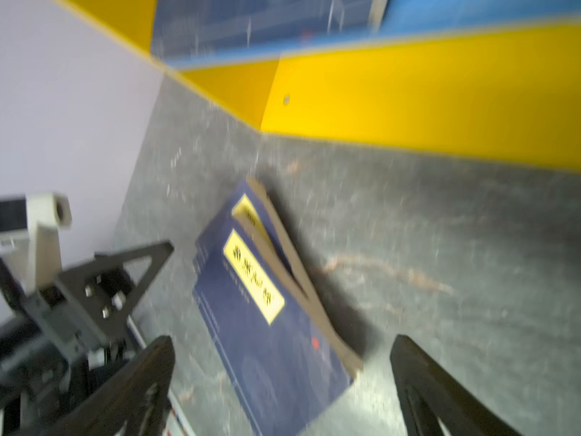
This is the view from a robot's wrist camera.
<question>I need to know which of the spot at pixel (182, 267) and the spot at pixel (336, 310) is farther from the camera.</question>
<answer>I'd go with the spot at pixel (182, 267).</answer>
<question>How much farther off is the spot at pixel (365, 71) than the spot at pixel (102, 299)?</question>
<answer>3.7 cm farther.</answer>
<question>Find out if the spot at pixel (276, 101) is farther than 20 cm from the camera
Write 1 for yes and 0 for no.</question>
<answer>1</answer>
<question>What's the range from the camera to the spot at pixel (240, 127)?</question>
<answer>Maybe 34.8 cm.</answer>
<question>what depth is the spot at pixel (33, 127) at</question>
<answer>42.0 cm, roughly.</answer>
